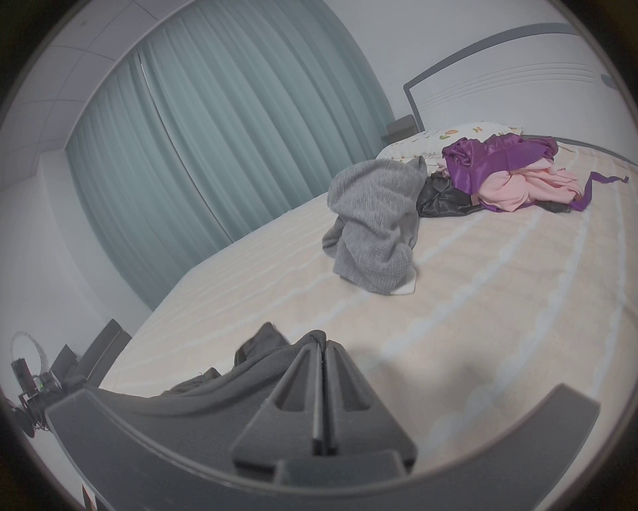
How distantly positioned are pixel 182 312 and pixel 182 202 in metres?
1.213

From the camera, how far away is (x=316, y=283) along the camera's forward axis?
0.854 ft

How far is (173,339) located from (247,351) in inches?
12.08

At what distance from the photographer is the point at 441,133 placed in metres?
0.470

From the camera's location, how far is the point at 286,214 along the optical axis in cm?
97.3

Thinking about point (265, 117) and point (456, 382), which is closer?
point (456, 382)

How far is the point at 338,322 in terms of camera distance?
0.181 metres

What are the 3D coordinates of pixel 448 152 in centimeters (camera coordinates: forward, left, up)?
(24.4, -24.2, 19.2)

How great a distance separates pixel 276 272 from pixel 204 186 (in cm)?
129.7

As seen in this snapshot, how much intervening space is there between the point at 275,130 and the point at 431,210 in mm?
1286

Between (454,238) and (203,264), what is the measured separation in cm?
124.2

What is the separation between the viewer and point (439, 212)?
250 millimetres

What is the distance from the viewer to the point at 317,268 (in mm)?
296

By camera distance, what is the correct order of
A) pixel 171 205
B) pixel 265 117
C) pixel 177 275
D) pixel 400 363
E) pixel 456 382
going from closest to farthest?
pixel 456 382 < pixel 400 363 < pixel 265 117 < pixel 171 205 < pixel 177 275

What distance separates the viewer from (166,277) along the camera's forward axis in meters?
1.459

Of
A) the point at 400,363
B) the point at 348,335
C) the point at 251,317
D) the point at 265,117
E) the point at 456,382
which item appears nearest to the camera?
the point at 456,382

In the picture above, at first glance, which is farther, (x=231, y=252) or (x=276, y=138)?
(x=276, y=138)

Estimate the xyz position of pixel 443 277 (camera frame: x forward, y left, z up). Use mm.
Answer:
(161, -136, -24)

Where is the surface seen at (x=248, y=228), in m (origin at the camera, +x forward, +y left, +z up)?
(1.373, 0.590, 0.232)

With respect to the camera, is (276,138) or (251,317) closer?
(251,317)

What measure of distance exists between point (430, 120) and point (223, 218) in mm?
1661

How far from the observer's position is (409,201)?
236 millimetres

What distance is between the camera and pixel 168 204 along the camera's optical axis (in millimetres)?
1171
